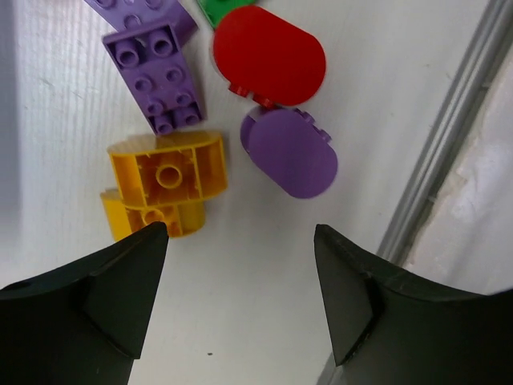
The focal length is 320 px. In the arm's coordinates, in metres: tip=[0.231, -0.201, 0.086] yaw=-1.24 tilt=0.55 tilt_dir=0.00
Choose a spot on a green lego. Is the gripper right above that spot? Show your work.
Green lego: pixel (211, 12)
Spot straight below the gripper: (222, 182)
Offset right in the image ≈ -0.004 m
Offset up in the image ≈ 0.101 m
Image right, in the arm's axes = (cos(yaw), sin(yaw)) = (cos(-1.24), sin(-1.24)) = (0.325, -0.946)
Image up, in the arm's axes = (-sin(yaw), cos(yaw)) = (0.946, 0.325)
Move = offset right × image right + offset up × image up = -0.004 × (0.325, -0.946) + 0.101 × (0.946, 0.325) = (0.094, 0.037) m
Target = tip + move = (0.231, -0.201) + (0.094, 0.037) = (0.325, -0.164) m
Length of the move = √(0.094² + 0.037²) = 0.101 m
Lined up (within 0.02 m)? 0.101 ≥ 0.02, so no
